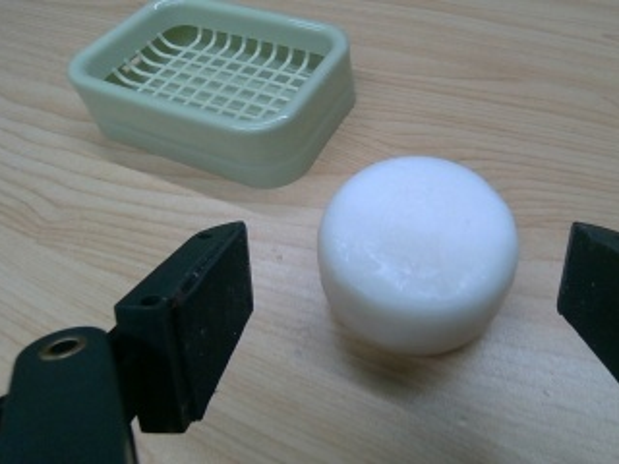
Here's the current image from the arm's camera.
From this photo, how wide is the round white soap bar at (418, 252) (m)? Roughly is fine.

0.06 m

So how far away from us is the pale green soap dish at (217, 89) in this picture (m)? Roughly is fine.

0.21 m

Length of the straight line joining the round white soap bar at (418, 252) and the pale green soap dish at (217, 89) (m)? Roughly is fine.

0.14 m

